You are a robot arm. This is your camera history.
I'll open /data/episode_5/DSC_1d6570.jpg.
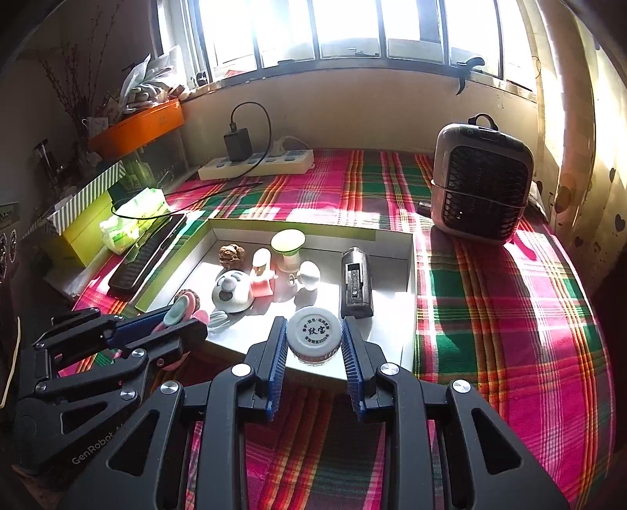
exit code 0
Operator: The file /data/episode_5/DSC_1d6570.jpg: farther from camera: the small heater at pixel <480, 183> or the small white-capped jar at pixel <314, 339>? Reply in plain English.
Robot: Between the small heater at pixel <480, 183> and the small white-capped jar at pixel <314, 339>, the more distant from the lens is the small heater.
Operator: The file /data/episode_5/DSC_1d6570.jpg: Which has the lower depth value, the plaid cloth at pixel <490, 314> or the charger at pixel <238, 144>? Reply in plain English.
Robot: Out of the plaid cloth at pixel <490, 314> and the charger at pixel <238, 144>, closest to the camera is the plaid cloth.
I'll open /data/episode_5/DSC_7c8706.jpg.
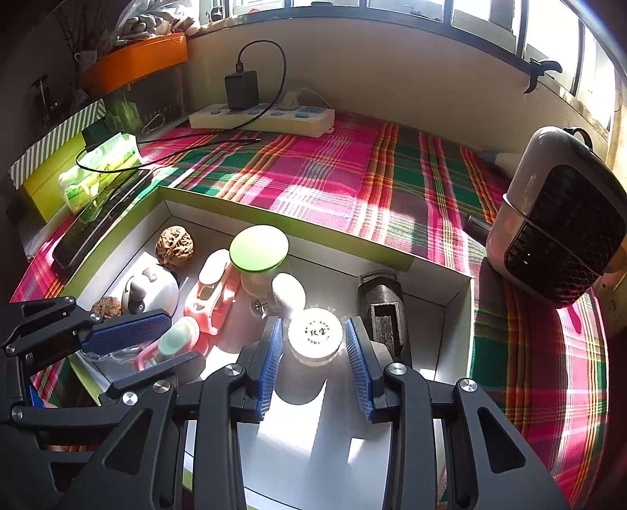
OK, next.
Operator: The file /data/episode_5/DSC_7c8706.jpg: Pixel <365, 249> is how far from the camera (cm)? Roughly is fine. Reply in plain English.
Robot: Relative to the camera, pixel <365, 249> sits at a depth of 13 cm.
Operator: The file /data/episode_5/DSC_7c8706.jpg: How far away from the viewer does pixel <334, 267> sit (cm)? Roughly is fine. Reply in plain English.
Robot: From where the picture was taken, pixel <334, 267> is about 15 cm away.
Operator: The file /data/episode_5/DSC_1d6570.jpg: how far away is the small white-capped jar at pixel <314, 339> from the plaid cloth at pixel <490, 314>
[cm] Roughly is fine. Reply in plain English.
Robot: From the plaid cloth at pixel <490, 314> to the small white-capped jar at pixel <314, 339> it is 18 cm.
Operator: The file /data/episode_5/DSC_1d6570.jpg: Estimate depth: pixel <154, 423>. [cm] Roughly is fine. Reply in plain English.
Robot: The distance from the camera to pixel <154, 423> is 5 cm.
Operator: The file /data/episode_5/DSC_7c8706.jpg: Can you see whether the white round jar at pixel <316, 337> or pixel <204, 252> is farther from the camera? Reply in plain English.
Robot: Of the white round jar at pixel <316, 337> and pixel <204, 252>, the more distant from the viewpoint is pixel <204, 252>.
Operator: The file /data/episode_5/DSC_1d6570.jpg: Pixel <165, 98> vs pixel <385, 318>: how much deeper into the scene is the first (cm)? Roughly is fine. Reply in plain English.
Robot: The range offset of pixel <165, 98> beyond pixel <385, 318> is 20 cm.
